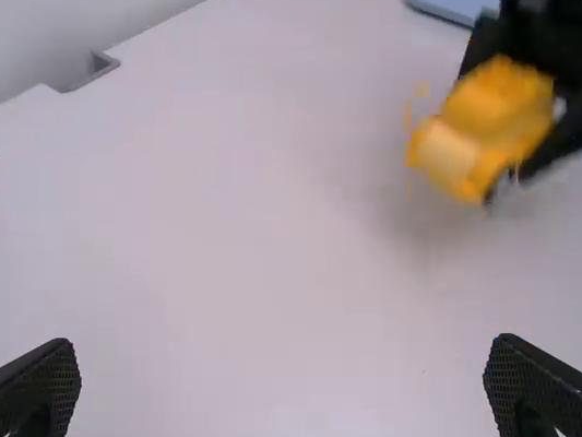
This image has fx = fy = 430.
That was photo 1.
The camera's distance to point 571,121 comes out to 0.235 metres.
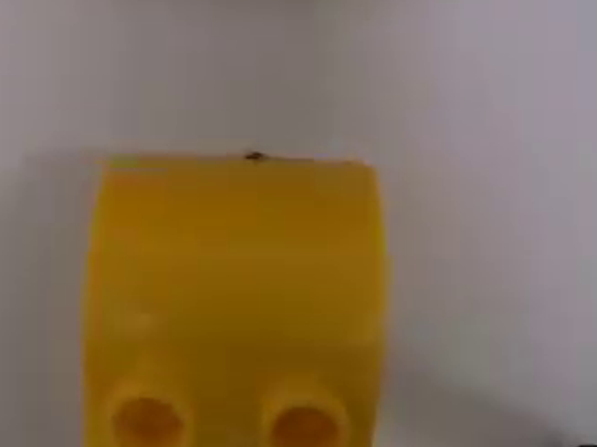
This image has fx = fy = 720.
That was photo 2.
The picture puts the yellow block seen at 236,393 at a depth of 0.075 metres.
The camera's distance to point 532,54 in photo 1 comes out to 0.279 metres.
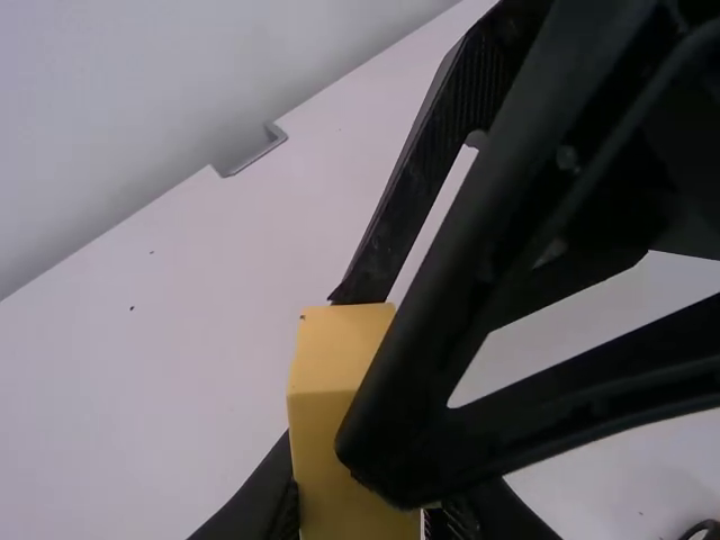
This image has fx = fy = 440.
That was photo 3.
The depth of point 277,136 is 0.379 metres.
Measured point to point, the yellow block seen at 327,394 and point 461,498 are 0.023 metres apart.
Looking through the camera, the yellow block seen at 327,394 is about 0.061 metres away.
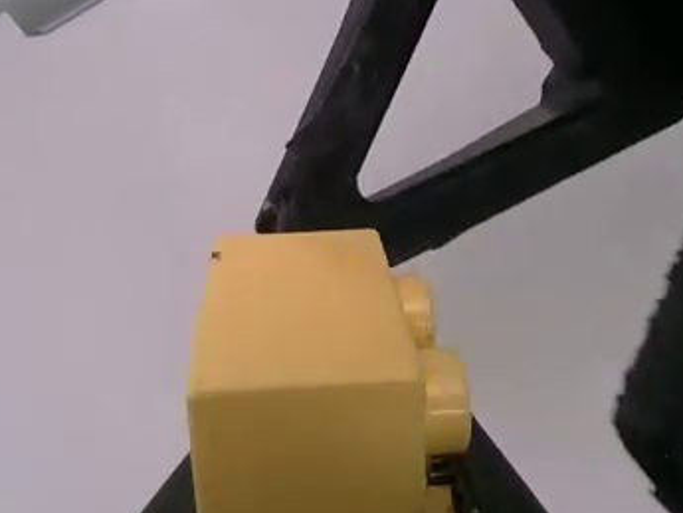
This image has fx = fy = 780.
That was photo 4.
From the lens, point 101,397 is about 0.275 metres away.
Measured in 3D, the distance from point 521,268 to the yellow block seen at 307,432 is 0.229 metres.
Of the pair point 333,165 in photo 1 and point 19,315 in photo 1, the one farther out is point 333,165 in photo 1.
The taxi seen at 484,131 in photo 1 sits 0.227 metres from the camera.
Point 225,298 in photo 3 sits 0.298 metres from the camera.
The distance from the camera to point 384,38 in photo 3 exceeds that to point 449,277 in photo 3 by 0.377 metres.
